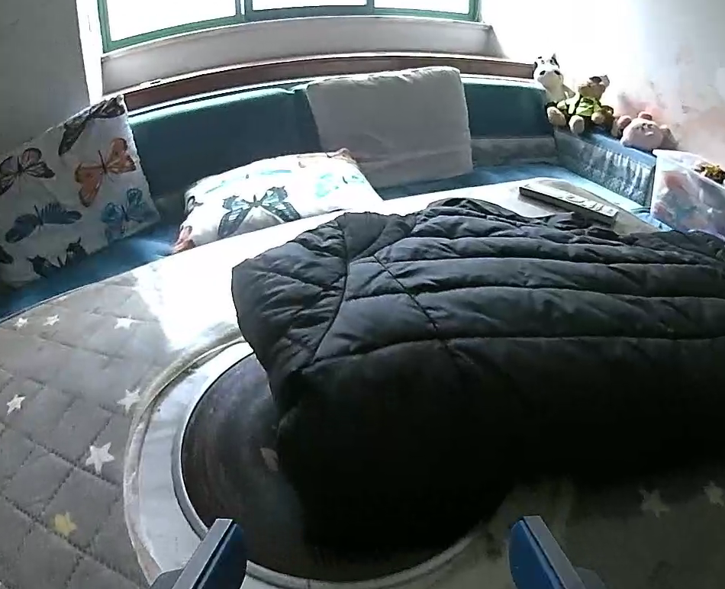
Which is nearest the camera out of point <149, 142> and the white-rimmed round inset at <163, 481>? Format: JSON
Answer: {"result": "white-rimmed round inset at <163, 481>"}
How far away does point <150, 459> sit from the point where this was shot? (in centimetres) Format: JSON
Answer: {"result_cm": 26}
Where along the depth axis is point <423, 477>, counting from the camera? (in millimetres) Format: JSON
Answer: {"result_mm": 222}
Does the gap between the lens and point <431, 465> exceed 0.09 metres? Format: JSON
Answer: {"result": true}
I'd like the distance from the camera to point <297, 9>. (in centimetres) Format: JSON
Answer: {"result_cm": 224}
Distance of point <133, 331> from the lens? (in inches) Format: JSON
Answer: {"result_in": 15}
